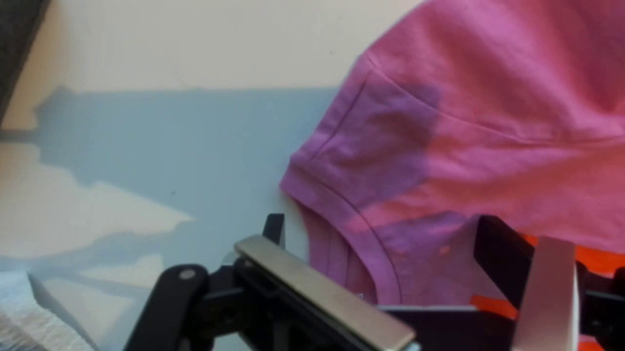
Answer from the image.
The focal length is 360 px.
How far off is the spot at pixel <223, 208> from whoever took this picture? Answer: 17.5 centimetres
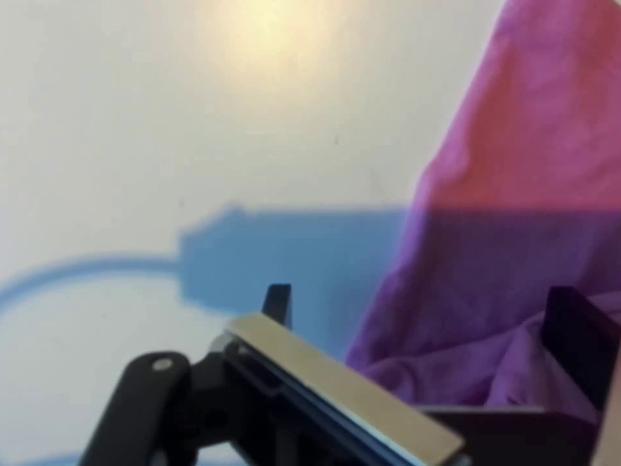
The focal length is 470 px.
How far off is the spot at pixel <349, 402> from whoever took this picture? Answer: 8.4 centimetres
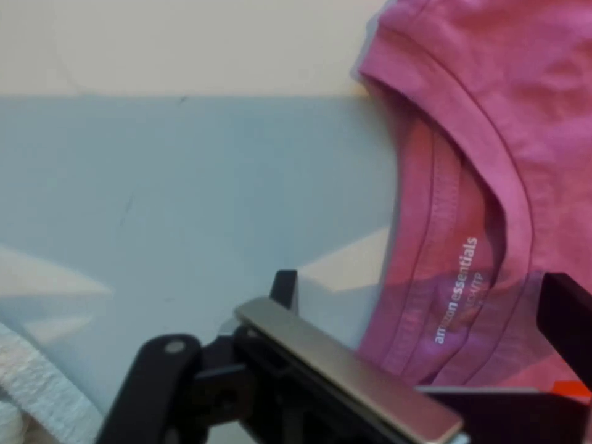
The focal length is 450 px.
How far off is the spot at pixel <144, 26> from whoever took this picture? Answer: 13.9 centimetres
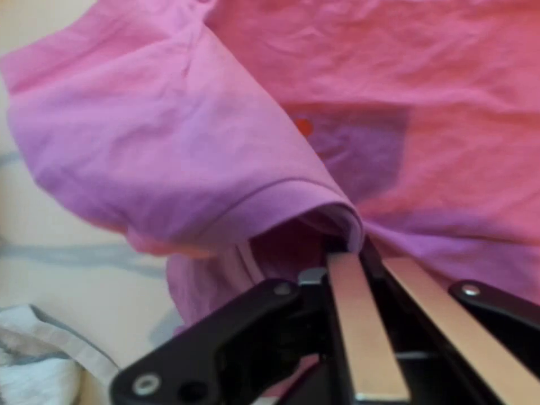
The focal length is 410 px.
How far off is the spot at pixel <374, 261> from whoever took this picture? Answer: 14.4 centimetres
